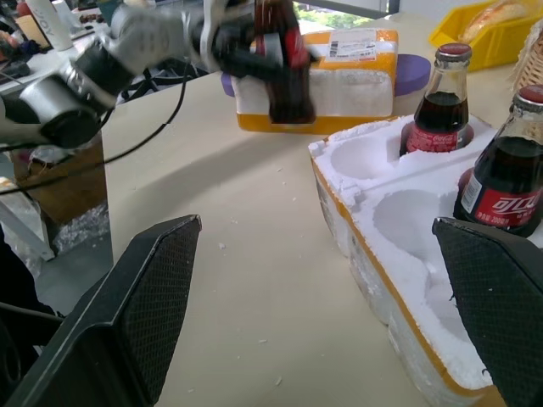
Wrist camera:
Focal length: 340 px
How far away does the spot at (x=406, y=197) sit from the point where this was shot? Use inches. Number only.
12
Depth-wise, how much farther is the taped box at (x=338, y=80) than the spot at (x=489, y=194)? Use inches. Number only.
8
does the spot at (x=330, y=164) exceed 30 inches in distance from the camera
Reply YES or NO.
NO.
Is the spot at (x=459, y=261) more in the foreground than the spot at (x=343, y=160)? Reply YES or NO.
YES.
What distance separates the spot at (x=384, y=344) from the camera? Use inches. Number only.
12
